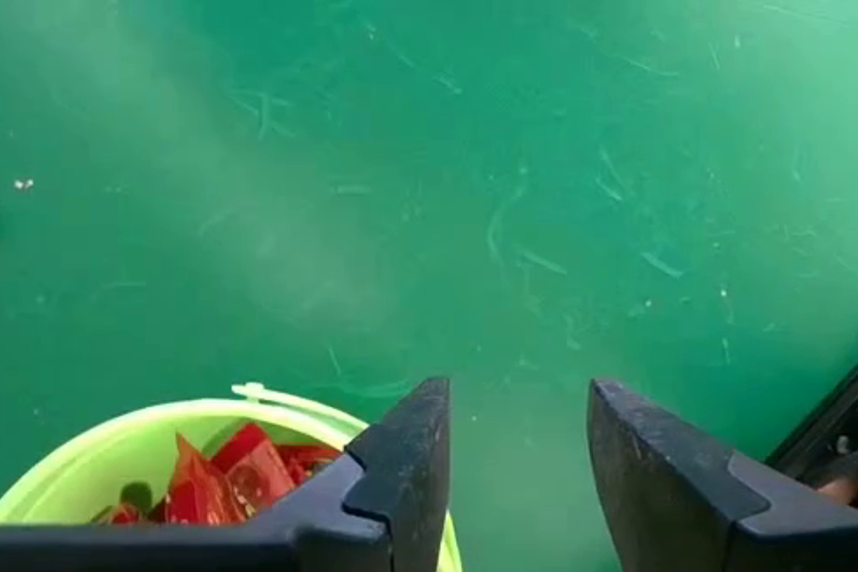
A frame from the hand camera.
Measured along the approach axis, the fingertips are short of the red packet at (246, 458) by 11 cm.
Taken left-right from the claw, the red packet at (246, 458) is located 11 cm left.
